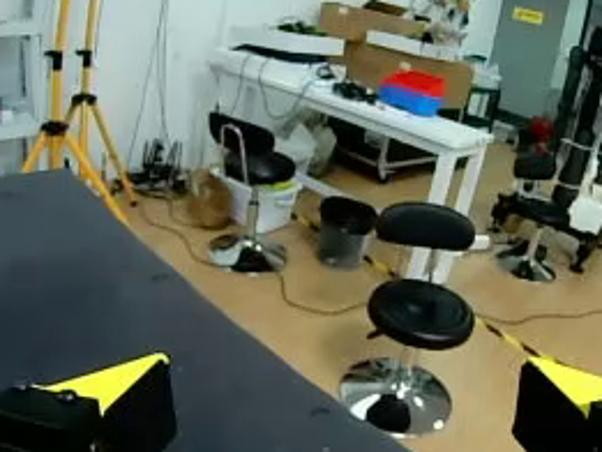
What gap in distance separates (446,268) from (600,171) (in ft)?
4.29

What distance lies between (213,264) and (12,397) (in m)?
2.08

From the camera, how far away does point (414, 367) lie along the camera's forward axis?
157.8 centimetres

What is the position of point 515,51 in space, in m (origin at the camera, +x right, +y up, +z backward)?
(2.319, 1.909, -4.700)

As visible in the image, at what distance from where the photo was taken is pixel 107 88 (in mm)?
2347

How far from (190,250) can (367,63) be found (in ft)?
5.32

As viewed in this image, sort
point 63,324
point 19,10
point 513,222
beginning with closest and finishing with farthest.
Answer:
point 63,324
point 19,10
point 513,222

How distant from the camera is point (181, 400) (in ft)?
1.39

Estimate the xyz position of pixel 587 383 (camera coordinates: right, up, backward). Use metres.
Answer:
(0.058, -0.033, -0.083)

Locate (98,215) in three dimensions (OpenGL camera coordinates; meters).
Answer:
(-0.327, 0.014, -0.733)

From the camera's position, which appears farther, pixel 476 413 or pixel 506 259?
pixel 506 259

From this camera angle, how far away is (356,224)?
214.4cm

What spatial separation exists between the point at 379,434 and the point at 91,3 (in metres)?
2.03

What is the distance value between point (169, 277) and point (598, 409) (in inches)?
23.06

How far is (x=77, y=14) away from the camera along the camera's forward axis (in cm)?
201.1

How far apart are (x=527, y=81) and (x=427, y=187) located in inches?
95.59

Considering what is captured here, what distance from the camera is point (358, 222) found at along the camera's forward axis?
2151mm

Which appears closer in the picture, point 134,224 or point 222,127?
point 222,127

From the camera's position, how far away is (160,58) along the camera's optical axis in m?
2.48

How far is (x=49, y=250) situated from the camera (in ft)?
2.03

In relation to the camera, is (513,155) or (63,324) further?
(513,155)

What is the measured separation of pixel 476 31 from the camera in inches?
179.07

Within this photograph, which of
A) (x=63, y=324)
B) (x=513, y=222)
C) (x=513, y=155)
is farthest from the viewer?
(x=513, y=155)
